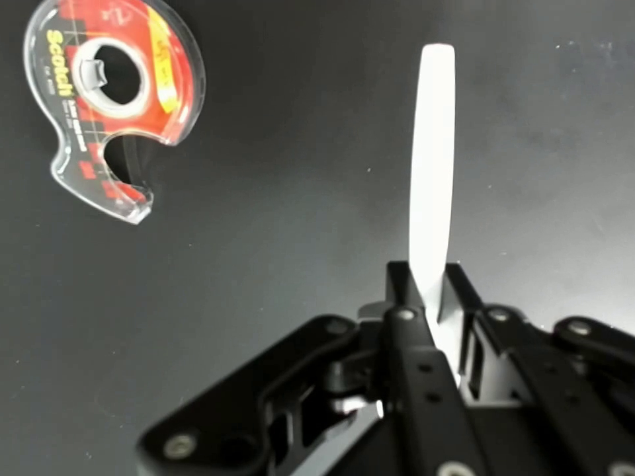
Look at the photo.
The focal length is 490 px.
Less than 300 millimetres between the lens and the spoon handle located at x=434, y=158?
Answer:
Yes
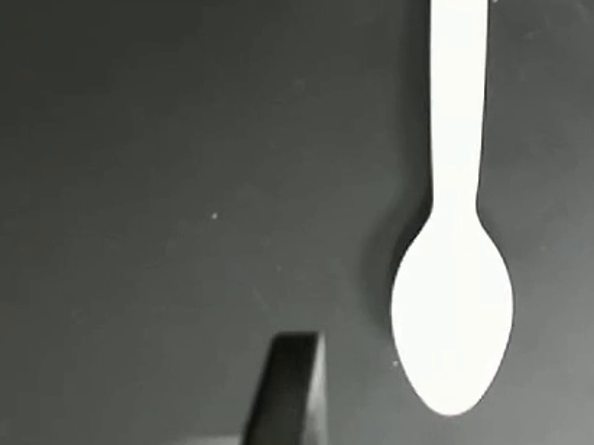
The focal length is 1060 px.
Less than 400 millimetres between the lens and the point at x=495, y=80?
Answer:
Yes
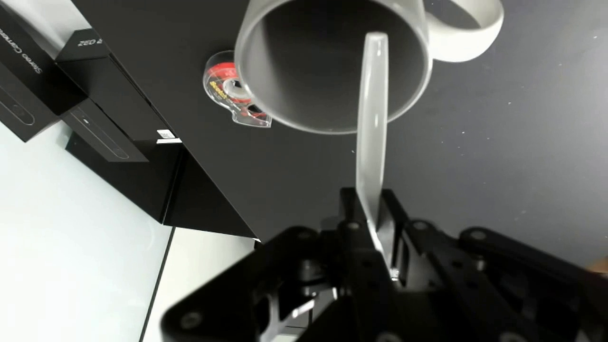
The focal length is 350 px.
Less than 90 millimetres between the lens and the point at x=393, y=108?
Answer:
No
